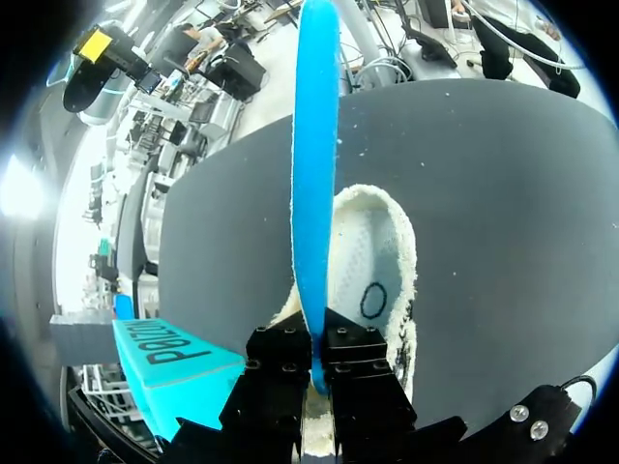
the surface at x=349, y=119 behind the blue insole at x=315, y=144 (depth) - 6.2 inches.
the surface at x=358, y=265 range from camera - 5.7 inches.
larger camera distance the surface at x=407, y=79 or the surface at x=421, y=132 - The surface at x=407, y=79.
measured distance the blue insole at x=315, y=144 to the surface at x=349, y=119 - 7.8 inches.
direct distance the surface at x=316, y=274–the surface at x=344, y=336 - 1.3 inches.
